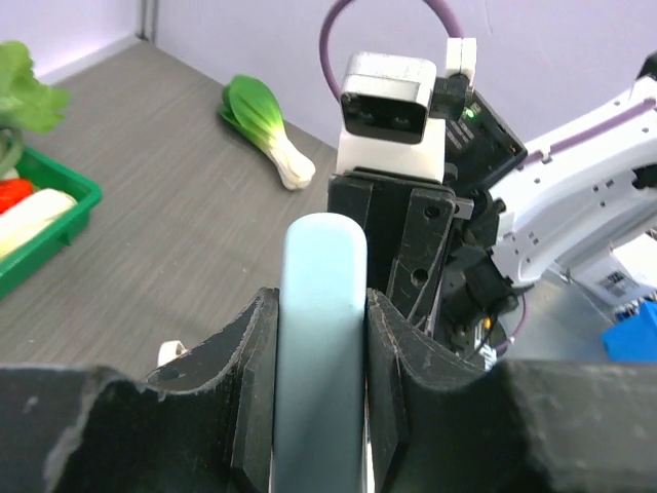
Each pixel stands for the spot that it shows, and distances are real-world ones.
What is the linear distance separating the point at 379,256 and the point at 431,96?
85 mm

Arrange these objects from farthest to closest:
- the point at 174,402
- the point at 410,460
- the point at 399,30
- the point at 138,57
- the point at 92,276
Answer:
the point at 138,57 → the point at 399,30 → the point at 92,276 → the point at 410,460 → the point at 174,402

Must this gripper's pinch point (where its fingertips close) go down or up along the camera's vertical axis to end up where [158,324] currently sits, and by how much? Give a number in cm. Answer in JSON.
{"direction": "down", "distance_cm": 7.0}

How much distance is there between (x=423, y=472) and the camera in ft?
0.214

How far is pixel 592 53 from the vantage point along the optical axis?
2.041ft

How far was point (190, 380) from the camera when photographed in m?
0.066

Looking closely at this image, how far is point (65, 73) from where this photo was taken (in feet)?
2.148

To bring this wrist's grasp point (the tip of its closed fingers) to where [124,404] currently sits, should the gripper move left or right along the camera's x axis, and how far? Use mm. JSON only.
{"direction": "left", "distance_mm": 17}

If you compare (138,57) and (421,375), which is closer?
(421,375)

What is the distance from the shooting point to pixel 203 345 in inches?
3.58

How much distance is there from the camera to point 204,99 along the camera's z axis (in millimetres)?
754

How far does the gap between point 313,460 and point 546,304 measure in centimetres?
80.0

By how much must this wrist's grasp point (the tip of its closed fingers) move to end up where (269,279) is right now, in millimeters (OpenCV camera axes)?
(-81, 26, 421)

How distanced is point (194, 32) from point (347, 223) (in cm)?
83.5

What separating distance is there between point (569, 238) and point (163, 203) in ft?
1.752

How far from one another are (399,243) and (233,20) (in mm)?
733

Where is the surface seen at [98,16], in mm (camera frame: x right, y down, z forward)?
(-402, -403, 693)

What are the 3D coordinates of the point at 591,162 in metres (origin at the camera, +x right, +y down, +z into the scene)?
(0.219, -0.072, 0.332)

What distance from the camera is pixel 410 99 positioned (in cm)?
17.8

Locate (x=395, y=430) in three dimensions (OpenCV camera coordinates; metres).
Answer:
(0.012, 0.034, 0.075)

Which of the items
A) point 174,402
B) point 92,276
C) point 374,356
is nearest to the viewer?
point 174,402

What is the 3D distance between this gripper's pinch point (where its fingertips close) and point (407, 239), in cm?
7.2

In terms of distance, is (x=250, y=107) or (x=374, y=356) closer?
(x=374, y=356)

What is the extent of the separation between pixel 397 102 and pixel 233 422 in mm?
154

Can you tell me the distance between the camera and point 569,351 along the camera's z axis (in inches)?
28.58

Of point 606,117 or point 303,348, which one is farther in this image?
point 606,117

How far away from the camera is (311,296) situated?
0.408 feet
